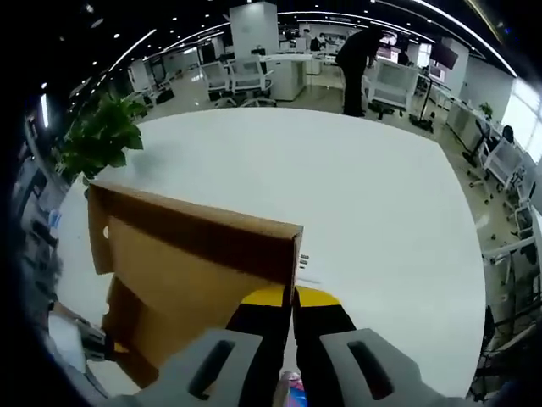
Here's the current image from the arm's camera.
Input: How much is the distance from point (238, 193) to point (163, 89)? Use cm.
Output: ~631.4 centimeters
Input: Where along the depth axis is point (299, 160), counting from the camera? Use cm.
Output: ~45.9 centimeters
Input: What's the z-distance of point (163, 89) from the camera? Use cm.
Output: ~382.5 centimeters
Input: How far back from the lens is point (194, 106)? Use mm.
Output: ~2910 millimeters
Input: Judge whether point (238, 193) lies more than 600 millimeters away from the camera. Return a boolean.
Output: false
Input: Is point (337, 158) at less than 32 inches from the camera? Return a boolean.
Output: true
